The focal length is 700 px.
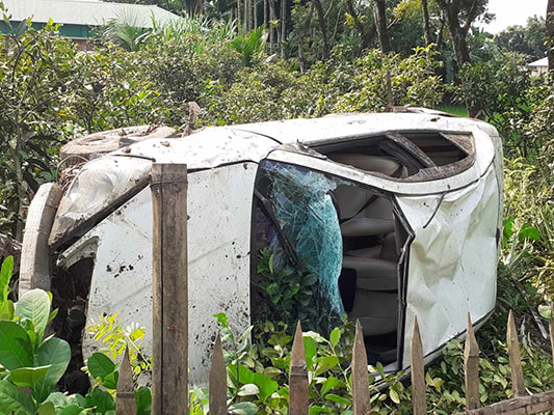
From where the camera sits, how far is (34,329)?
202 centimetres

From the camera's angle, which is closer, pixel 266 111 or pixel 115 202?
pixel 115 202

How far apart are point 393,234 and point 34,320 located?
311cm

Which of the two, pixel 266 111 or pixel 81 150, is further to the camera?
pixel 266 111

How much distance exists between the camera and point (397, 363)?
3.84 metres

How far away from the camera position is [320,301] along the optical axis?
3707mm

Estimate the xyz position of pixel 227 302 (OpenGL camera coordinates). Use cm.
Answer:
(-24, -46, -337)

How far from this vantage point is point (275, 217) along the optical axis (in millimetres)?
3578

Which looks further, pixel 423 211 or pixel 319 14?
pixel 319 14

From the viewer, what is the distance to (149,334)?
126 inches

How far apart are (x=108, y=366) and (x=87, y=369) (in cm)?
15

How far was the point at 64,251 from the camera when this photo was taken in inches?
128

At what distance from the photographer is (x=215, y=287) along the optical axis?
3.33 m

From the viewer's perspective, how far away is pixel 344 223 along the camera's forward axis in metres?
4.68

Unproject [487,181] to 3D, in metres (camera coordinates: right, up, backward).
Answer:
(1.38, 0.17, -4.65)

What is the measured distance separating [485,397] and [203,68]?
10705 mm

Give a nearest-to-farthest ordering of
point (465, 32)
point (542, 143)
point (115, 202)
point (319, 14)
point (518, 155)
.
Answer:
1. point (115, 202)
2. point (542, 143)
3. point (518, 155)
4. point (465, 32)
5. point (319, 14)

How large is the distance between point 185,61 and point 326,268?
10154 mm

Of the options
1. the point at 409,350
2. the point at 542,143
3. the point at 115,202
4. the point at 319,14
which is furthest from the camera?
the point at 319,14

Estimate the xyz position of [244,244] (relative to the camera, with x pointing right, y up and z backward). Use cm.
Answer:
(-16, -18, -342)

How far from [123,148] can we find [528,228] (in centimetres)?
428

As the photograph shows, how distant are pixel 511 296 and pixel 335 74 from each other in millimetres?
6950

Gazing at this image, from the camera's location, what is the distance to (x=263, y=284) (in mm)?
3555
